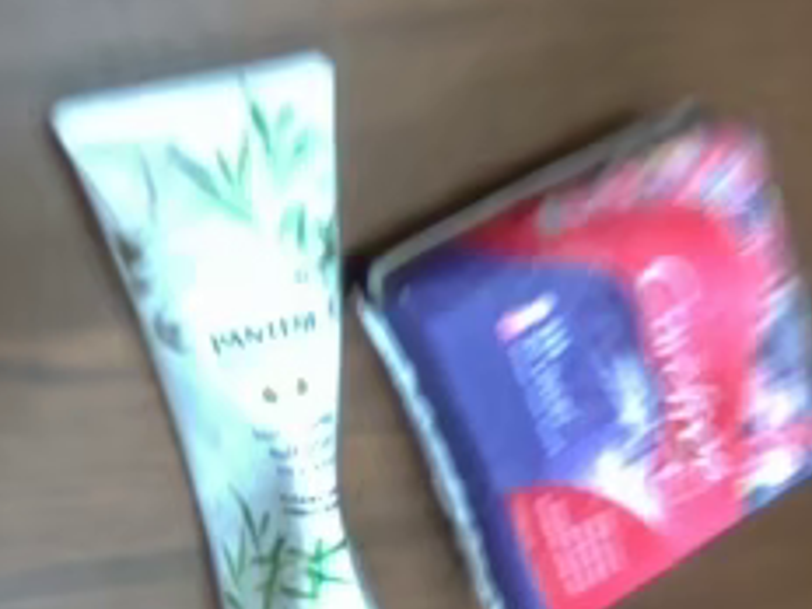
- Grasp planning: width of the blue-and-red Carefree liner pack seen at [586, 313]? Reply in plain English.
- The blue-and-red Carefree liner pack seen at [586, 313]: about 12.6cm.
